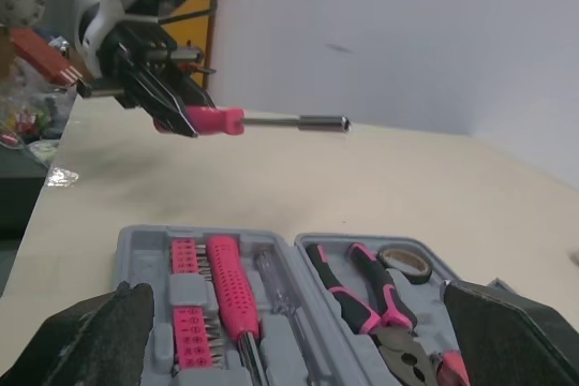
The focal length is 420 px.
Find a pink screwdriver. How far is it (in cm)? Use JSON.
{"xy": [210, 121], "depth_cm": 30.3}
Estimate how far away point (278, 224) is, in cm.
37.7
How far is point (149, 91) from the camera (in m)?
0.303
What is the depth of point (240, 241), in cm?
30.9
